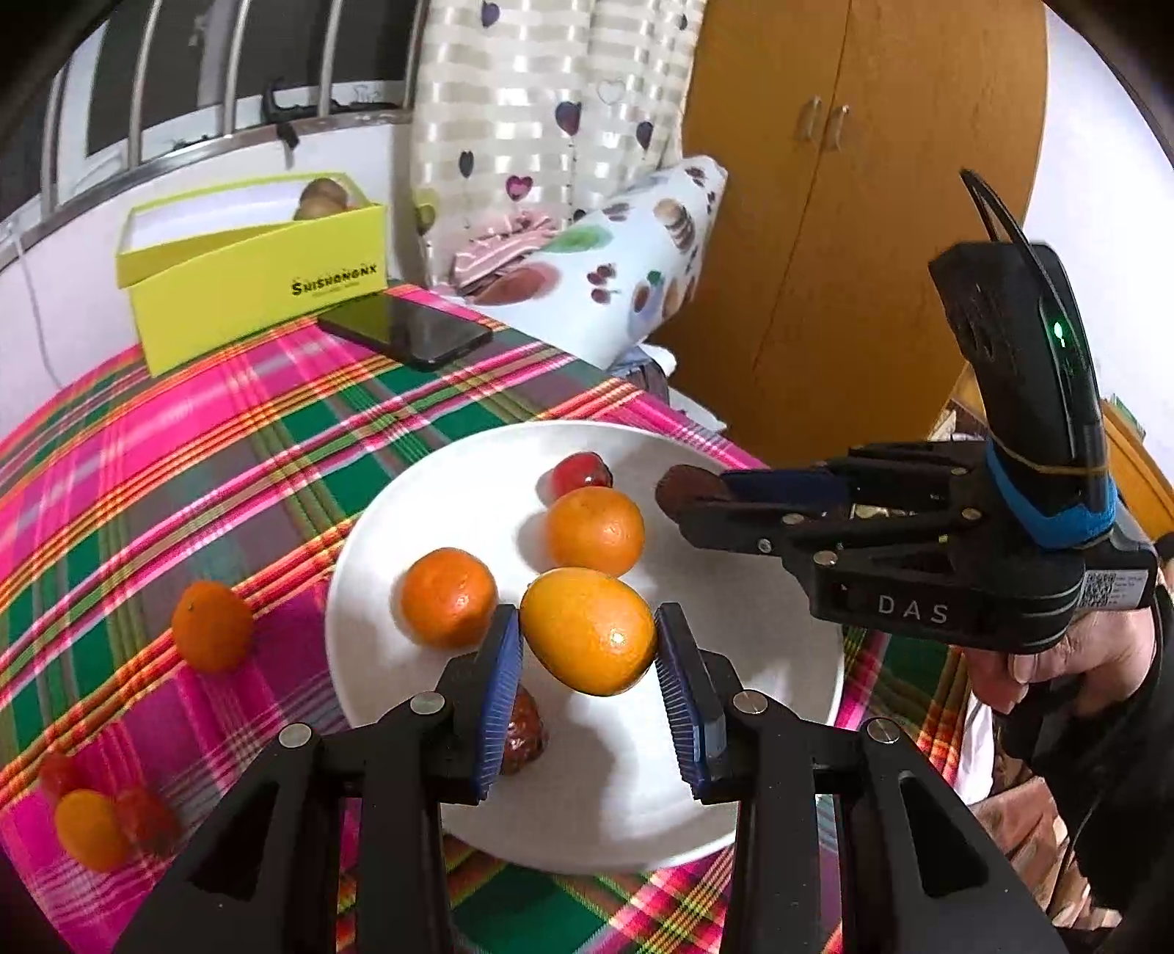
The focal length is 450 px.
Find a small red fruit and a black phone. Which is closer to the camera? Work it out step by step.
Small red fruit: pixel (582, 474), depth ~ 20.2 cm
Black phone: pixel (404, 329), depth ~ 31.8 cm
Depths: 20.2 < 31.8
Answer: small red fruit
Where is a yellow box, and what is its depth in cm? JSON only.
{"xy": [254, 276], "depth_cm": 29.0}
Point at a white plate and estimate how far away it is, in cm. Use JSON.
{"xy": [412, 514], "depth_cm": 17.8}
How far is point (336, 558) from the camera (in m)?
0.176
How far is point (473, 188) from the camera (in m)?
0.552
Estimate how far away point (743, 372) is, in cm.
91.3
